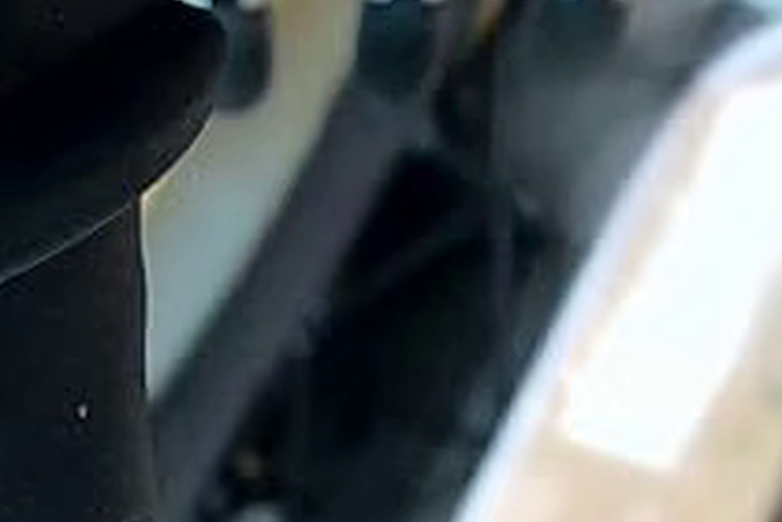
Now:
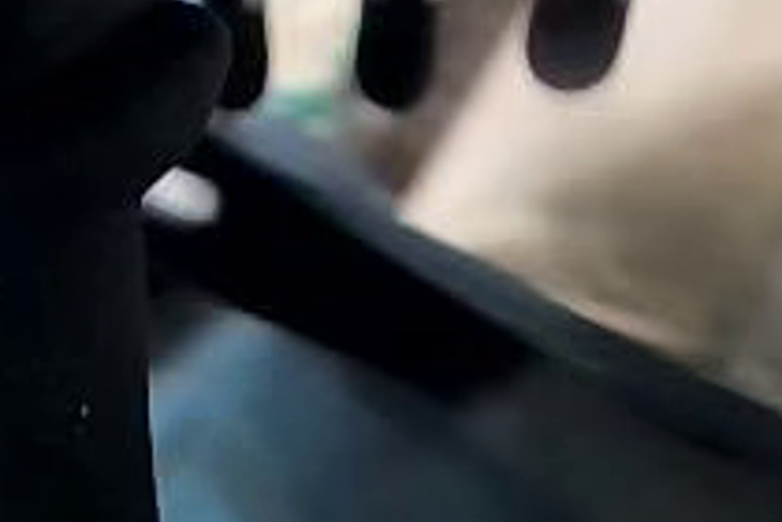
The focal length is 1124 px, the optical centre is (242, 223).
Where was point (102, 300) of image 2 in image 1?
on the gripper
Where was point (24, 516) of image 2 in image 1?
on the gripper
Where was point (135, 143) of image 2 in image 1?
on the gripper
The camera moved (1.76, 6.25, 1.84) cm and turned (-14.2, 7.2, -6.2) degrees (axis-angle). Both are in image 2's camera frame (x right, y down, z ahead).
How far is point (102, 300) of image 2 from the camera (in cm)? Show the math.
Same point in image 1: it moves with the camera, so can't triangulate
Estimated depth ≈ 6.6 cm
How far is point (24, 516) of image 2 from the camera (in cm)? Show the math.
Same point in image 1: it moves with the camera, so can't triangulate
Estimated depth ≈ 6.7 cm
